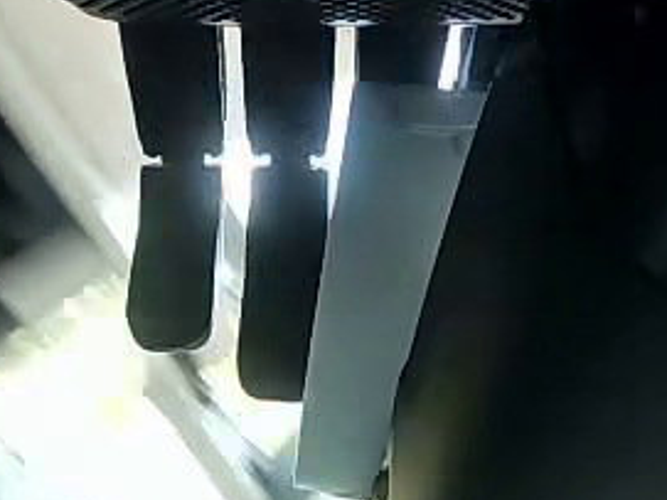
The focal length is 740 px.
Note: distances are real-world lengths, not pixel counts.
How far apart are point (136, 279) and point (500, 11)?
0.279 feet

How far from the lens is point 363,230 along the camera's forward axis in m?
0.111

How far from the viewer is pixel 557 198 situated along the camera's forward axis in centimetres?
5.6

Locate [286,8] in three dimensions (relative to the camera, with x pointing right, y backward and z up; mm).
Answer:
(-6, -95, 31)

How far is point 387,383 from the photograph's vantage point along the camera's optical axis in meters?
0.117

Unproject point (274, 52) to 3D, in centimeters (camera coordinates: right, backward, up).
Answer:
(-1.0, -11.8, 3.2)

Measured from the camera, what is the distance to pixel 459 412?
69mm

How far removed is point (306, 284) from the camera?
0.137 meters

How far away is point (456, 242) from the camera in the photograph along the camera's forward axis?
67mm

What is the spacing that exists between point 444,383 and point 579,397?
0.013 m

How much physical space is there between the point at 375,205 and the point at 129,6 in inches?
1.72

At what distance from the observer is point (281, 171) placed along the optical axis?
13.1 centimetres

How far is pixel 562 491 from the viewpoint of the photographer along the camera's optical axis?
65 millimetres

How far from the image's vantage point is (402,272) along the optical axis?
0.365 ft

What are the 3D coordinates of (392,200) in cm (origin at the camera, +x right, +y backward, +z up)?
(0.8, -10.9, 0.7)

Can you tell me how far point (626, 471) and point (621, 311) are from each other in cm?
1.4

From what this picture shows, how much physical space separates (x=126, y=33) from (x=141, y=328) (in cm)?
6.2
